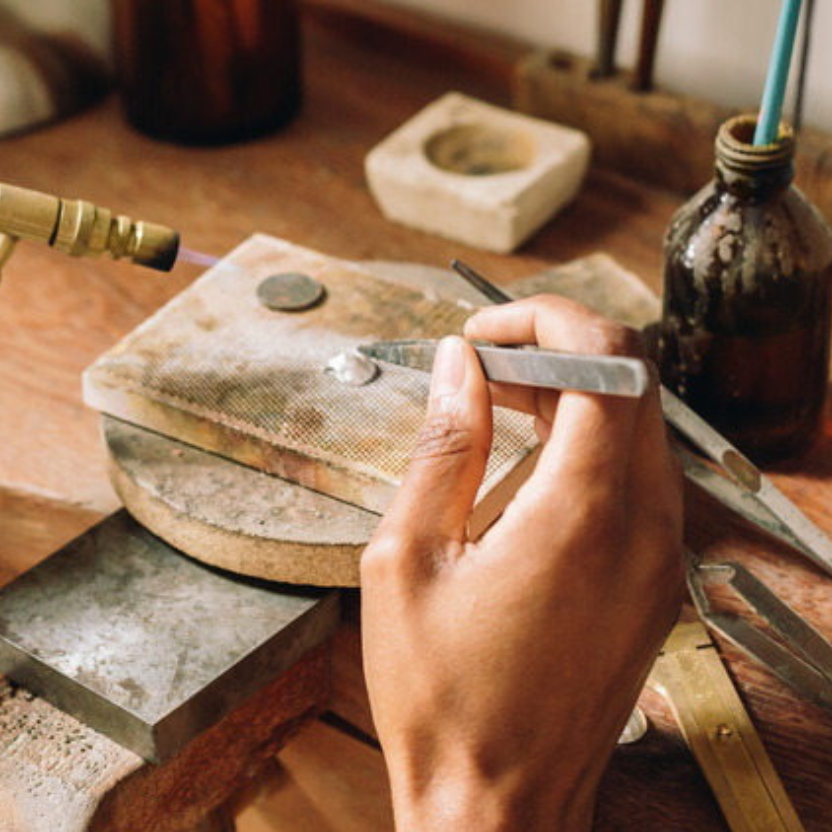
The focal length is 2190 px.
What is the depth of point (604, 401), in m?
0.528
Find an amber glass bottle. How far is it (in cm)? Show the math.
Pixel: (750, 298)
Edges: (746, 117), (758, 456)
Size in the image = √((758 − 746)² + (456 − 117)²) = 339 px
True size ≈ 9.8 cm
Distance = focal length × true size ÷ size in the image = 2190 × 9.8 ÷ 339 = 63.3 cm
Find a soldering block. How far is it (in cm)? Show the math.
Pixel: (476, 172)
Edges: (367, 174), (584, 170)
Size in the image = √((584 − 367)² + (174 − 170)²) = 217 px
True size ≈ 7.8 cm
Distance = focal length × true size ÷ size in the image = 2190 × 7.8 ÷ 217 = 78.7 cm
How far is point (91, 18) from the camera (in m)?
0.879
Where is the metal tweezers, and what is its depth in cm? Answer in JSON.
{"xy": [734, 478], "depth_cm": 62.0}
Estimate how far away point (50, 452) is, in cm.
69.7
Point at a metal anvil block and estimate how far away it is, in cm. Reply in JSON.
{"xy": [146, 637], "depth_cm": 59.0}
